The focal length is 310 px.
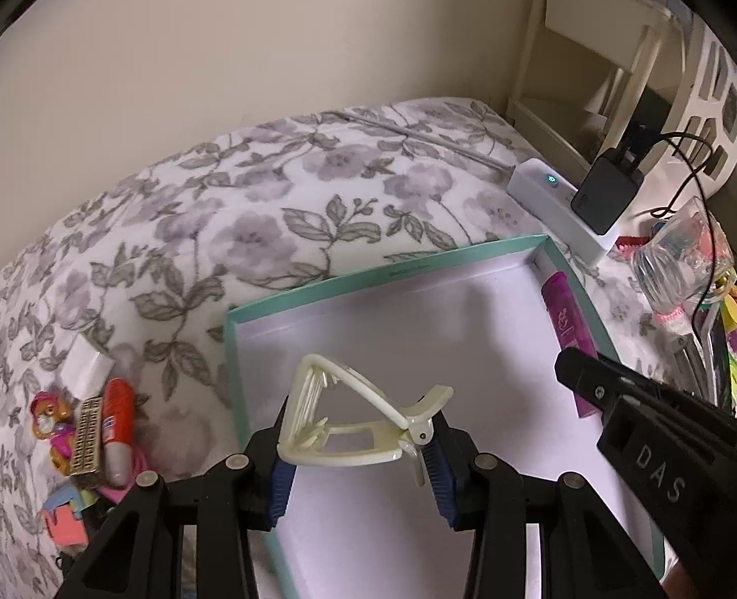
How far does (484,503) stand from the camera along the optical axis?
60 millimetres

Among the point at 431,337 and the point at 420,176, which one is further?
the point at 420,176

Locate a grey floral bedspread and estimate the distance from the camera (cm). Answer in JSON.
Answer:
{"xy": [259, 221], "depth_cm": 23.9}

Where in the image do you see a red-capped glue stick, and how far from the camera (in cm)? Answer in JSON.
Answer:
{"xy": [119, 427], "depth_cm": 13.1}

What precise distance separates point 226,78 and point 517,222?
1.192 ft

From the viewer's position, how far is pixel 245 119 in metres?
0.326

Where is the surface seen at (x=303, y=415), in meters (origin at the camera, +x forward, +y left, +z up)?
(0.092, 0.021, -0.037)

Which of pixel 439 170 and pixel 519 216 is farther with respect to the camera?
pixel 439 170

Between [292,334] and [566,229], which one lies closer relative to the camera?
[292,334]

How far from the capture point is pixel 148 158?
0.302m

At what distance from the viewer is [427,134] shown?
31.3 cm

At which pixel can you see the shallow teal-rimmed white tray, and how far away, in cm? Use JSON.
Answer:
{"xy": [379, 277], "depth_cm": 18.5}

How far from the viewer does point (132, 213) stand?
0.838 ft

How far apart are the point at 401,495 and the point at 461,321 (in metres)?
0.113

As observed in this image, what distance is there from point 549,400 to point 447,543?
0.108 meters

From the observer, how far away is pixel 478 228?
239 mm

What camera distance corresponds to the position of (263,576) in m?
0.114

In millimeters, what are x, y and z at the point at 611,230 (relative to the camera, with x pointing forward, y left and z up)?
(212, -223, 69)

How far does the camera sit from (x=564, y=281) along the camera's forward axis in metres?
0.148

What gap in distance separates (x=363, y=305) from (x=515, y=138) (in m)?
0.315
